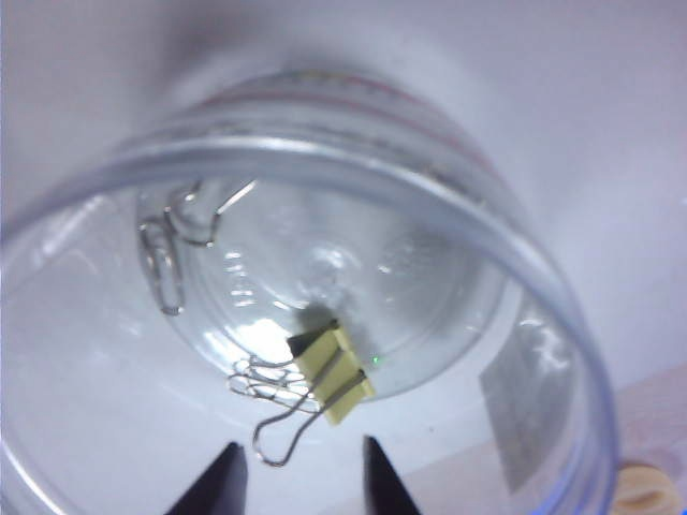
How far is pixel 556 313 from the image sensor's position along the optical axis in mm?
130

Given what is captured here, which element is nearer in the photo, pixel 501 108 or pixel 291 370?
pixel 501 108

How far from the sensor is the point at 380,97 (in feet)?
0.350

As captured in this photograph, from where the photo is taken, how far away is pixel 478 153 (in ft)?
0.366

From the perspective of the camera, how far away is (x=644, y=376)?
0.457 feet

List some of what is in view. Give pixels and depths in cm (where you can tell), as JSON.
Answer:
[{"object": "yellow binder clip", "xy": [332, 371], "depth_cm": 13.9}, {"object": "bare wire handle", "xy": [167, 241]}]

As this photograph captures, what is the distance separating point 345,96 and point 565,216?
2.34 inches

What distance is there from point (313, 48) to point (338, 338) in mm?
74

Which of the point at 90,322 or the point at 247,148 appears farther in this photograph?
the point at 90,322

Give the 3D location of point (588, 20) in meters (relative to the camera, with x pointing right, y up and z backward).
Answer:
(0.047, 0.047, -0.097)

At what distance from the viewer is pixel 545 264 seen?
0.124m

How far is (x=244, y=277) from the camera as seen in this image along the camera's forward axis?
0.131 metres

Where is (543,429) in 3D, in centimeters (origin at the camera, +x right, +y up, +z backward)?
(5.8, -5.2, -14.9)

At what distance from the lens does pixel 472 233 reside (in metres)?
0.119

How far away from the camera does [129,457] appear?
0.561 ft

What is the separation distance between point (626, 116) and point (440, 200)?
43mm

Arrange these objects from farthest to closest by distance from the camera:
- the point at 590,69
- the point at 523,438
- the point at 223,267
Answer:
the point at 523,438 → the point at 223,267 → the point at 590,69
